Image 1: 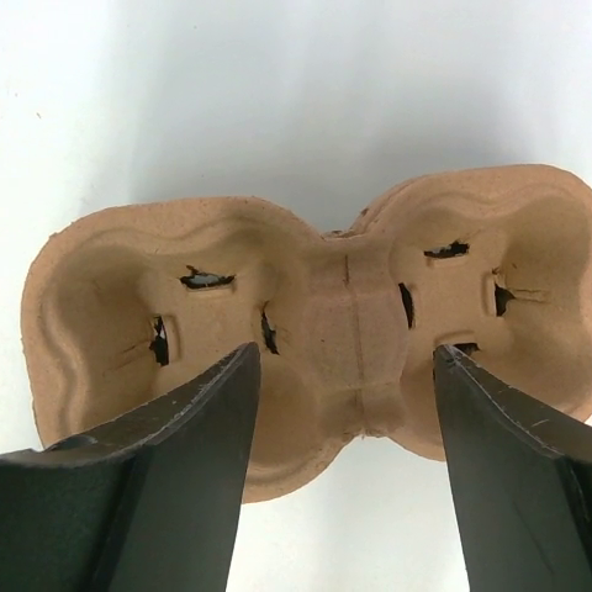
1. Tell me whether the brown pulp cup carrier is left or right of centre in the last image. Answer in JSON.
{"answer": "right"}
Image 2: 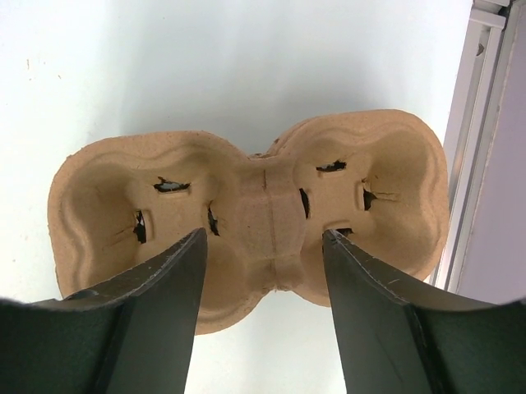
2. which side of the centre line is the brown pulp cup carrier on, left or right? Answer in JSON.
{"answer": "right"}
